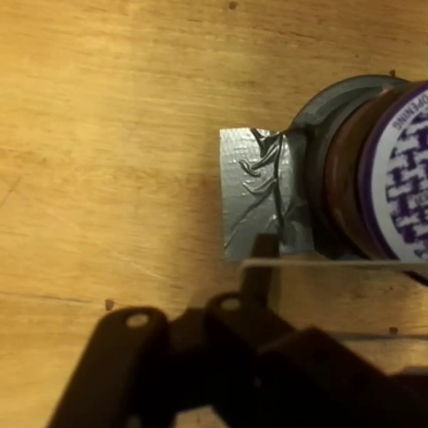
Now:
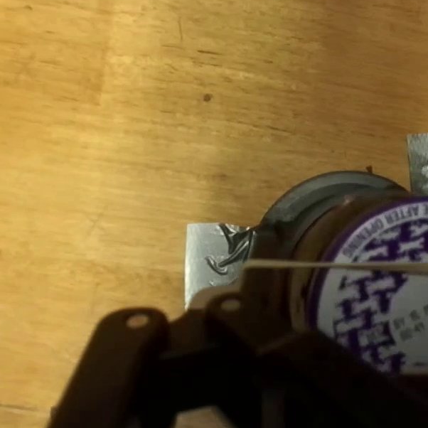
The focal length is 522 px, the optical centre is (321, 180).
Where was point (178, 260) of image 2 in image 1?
[213, 164]
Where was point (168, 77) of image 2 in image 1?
out of view
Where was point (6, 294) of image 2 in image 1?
[54, 199]
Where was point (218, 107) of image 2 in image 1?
[244, 14]
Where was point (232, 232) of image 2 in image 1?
[263, 136]
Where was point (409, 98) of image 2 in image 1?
out of view
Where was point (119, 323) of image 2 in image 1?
on the gripper
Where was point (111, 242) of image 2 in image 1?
[149, 148]
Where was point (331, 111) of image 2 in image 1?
[354, 16]
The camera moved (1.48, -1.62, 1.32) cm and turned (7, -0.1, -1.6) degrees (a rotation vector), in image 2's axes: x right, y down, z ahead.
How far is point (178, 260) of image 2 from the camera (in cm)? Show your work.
Same point in image 1: (213, 164)
Lens distortion: small
With the camera's turn undone = (213, 164) rotated by (-7, 0.1, 1.6) degrees = (213, 225)
Disparity in x = 213 - 178 = 35 px
Pixels from centre = 213 - 321 = -108 px
Depth = (focal length * move right - pixels from centre * move ahead) / disparity = (522 * 1.48 - (-108) * 1.32) / 35 = (772.56 - (-142.56)) / 35 = 915.12 / 35 = 26.1 cm
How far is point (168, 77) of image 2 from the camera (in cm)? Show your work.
Same point in image 1: out of view, so can't triangulate
Estimated depth: about 26.8 cm
